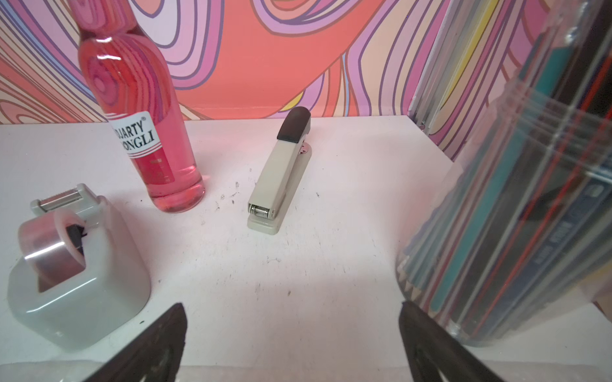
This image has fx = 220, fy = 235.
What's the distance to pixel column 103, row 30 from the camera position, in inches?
5.3
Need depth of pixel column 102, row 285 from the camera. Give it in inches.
5.2
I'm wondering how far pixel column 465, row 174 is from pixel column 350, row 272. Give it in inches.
4.5
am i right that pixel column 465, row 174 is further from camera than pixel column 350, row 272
No
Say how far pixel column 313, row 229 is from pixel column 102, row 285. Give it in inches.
6.5
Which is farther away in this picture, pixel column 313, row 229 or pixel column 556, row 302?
pixel column 313, row 229
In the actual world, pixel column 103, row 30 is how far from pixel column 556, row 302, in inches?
11.8
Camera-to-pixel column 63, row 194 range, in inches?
7.0
